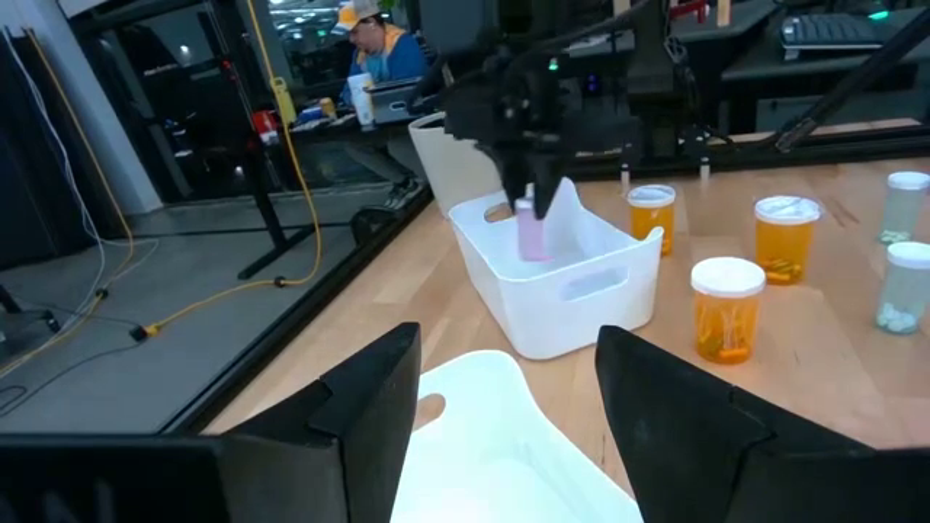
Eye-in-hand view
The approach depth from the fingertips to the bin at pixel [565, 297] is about 22.6 cm.
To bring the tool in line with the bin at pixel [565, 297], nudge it right.
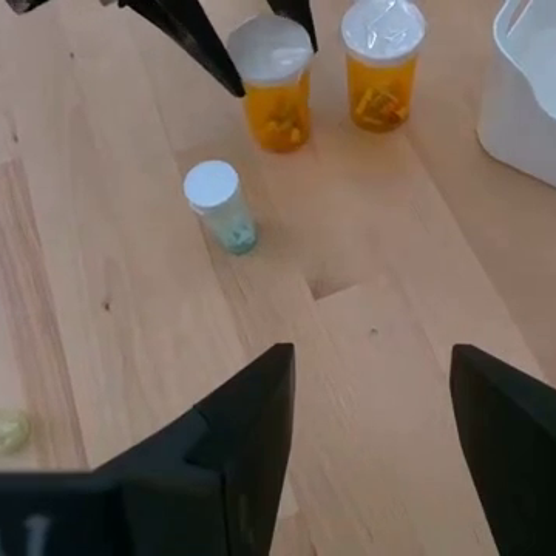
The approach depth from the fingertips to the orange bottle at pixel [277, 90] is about 19.0 cm.
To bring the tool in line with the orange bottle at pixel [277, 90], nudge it left.
